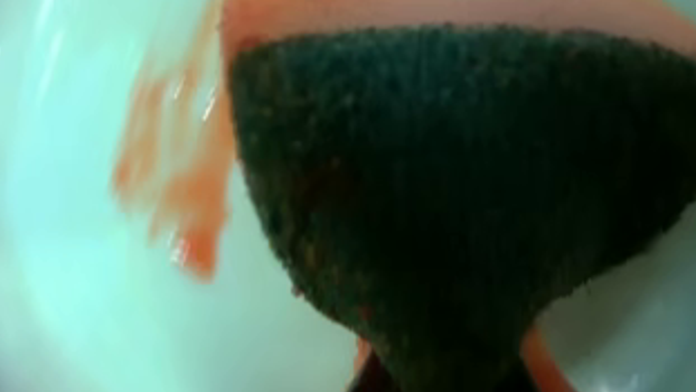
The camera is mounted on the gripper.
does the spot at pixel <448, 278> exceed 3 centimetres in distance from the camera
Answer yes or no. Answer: yes
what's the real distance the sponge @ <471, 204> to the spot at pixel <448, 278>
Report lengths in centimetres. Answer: 0.8 centimetres
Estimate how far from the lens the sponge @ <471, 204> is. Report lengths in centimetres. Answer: 7.0 centimetres
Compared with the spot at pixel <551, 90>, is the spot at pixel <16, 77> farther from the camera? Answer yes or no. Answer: yes
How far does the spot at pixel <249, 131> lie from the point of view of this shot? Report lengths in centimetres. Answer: 7.5 centimetres
